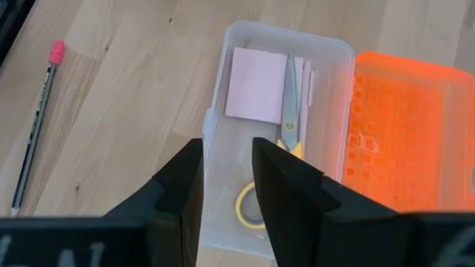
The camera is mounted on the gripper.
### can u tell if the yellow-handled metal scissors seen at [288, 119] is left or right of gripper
Right, that's it.

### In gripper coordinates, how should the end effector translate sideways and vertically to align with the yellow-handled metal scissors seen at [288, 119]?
Aligning the claw with the yellow-handled metal scissors seen at [288, 119] in the tool frame takes 0.083 meters right and 0.072 meters down.

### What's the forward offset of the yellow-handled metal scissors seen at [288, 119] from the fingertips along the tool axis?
The yellow-handled metal scissors seen at [288, 119] is 0.196 meters ahead.

